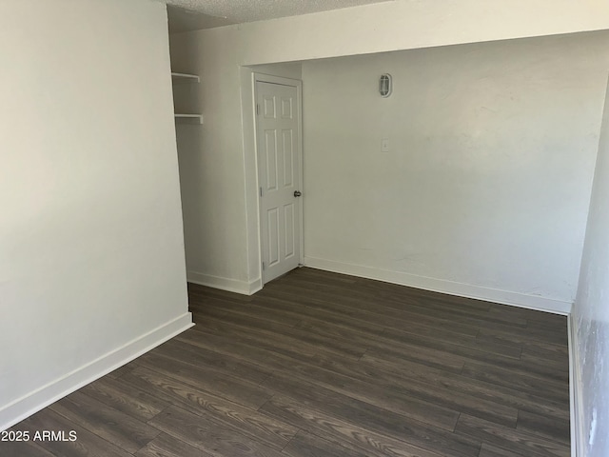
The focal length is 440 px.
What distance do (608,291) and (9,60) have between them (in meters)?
2.87

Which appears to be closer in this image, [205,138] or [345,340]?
[345,340]

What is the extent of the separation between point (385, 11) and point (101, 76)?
5.98 ft

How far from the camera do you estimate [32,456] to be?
209cm

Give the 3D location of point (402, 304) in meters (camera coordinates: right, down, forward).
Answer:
(0.84, 0.66, 3.82)

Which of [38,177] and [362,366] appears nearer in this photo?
[38,177]

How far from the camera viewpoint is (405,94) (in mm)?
3904

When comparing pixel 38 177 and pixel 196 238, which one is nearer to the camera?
pixel 38 177

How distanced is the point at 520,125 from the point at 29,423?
3823 millimetres

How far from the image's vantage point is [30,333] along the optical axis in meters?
2.38

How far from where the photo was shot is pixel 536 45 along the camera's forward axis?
3.30m

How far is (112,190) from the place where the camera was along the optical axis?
269cm

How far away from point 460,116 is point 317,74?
1.44 metres

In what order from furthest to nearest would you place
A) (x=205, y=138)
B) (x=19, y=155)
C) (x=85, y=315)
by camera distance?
(x=205, y=138) > (x=85, y=315) > (x=19, y=155)

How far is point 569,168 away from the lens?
3359 mm

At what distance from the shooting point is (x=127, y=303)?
2.91 m

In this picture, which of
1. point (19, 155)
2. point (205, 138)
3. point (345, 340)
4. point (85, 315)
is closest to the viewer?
point (19, 155)

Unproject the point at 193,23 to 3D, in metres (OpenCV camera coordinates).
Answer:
(-0.87, -1.62, 3.47)

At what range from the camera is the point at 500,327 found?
336 centimetres

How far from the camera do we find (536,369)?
279 centimetres

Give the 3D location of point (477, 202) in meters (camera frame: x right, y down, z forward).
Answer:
(1.48, -0.22, 3.77)

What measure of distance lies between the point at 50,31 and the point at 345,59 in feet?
8.08

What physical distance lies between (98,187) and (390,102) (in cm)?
259
